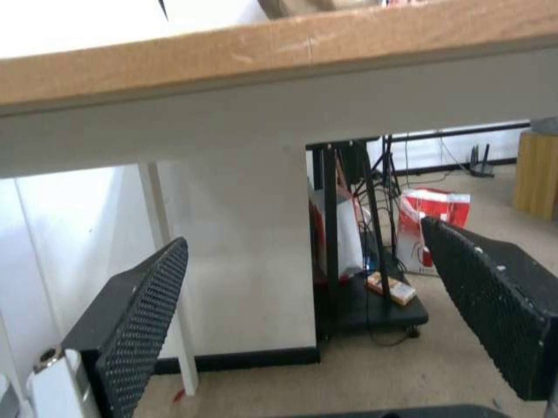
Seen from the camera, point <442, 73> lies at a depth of 19 centimetres.
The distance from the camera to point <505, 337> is 7 centimetres.
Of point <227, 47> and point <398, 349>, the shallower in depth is point <227, 47>.
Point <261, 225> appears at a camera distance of 88 centimetres.
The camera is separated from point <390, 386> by 88 centimetres.
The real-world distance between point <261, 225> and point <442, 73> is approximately 72 centimetres.
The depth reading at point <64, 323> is 98 centimetres.
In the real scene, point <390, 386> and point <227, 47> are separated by 94 centimetres, point to point.
